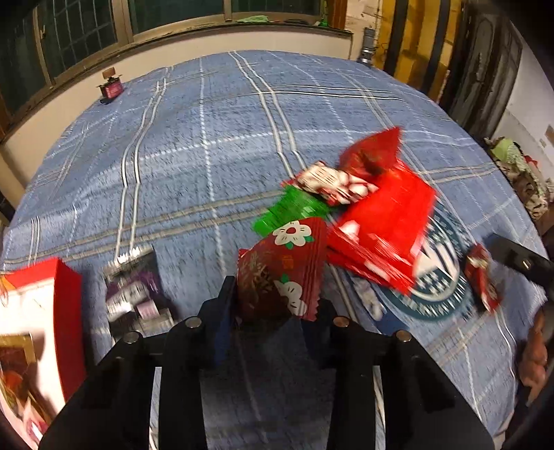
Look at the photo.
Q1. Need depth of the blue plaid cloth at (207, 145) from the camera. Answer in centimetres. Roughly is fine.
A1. about 19 centimetres

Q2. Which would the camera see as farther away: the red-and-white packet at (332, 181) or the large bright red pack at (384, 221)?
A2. the red-and-white packet

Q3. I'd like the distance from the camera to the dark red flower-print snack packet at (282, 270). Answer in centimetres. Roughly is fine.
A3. about 9 centimetres

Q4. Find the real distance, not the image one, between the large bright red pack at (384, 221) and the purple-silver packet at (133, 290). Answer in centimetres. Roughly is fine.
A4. about 16 centimetres

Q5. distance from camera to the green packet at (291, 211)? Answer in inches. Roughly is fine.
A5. about 6 inches

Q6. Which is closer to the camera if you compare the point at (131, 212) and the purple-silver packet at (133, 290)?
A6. the purple-silver packet at (133, 290)

